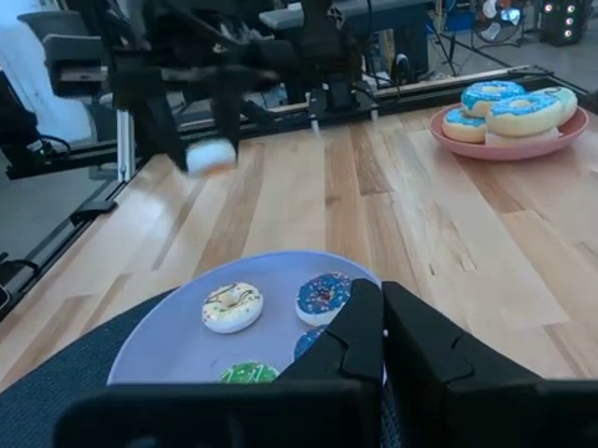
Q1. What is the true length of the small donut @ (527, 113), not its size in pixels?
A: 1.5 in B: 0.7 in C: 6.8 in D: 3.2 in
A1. D

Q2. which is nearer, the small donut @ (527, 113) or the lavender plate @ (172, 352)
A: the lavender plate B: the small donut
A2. A

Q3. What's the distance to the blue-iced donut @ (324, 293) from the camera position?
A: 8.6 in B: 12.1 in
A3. B

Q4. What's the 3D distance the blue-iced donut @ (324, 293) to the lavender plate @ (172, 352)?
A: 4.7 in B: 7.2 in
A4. A

